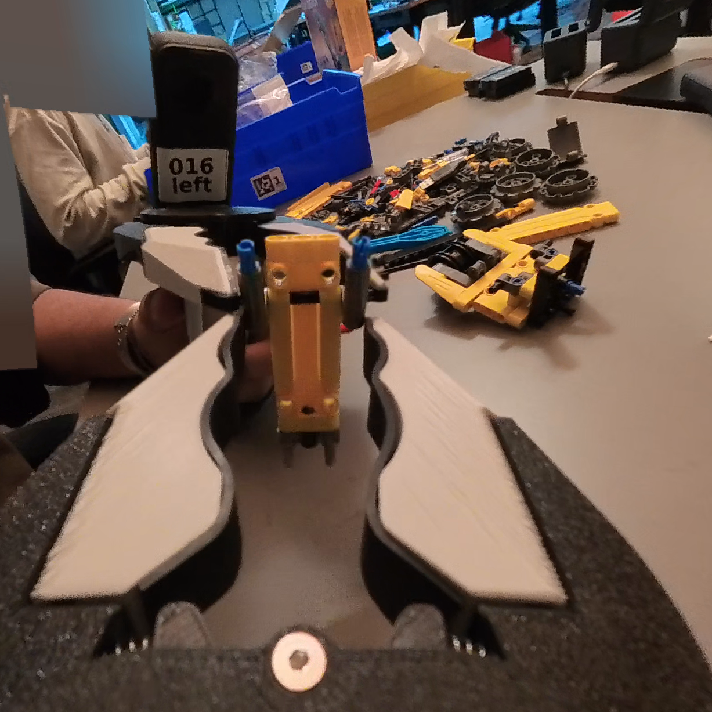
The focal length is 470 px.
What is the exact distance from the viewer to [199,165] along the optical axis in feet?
0.831

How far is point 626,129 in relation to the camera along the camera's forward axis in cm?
46.2

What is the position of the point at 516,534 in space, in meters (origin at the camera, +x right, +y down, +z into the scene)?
(0.024, 0.027, 0.073)

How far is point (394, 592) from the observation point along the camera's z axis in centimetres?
7.5

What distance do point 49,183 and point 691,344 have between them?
3.439ft

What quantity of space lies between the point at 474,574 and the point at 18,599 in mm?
61

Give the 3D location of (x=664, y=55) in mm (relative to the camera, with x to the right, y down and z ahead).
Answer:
(355, -352, 598)

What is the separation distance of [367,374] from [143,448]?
0.213ft

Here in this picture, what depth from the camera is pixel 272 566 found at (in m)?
0.204

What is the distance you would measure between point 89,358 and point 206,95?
23.0 cm

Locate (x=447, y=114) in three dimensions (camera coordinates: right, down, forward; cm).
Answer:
(12.4, -34.7, 69.8)

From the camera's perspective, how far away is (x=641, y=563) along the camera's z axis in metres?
0.071

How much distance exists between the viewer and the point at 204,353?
0.109 m

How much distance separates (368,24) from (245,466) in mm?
975

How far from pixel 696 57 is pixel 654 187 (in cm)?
31.4

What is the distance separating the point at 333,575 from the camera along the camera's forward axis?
0.193 meters

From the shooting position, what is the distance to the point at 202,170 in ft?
0.838

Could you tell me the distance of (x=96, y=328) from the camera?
349 millimetres
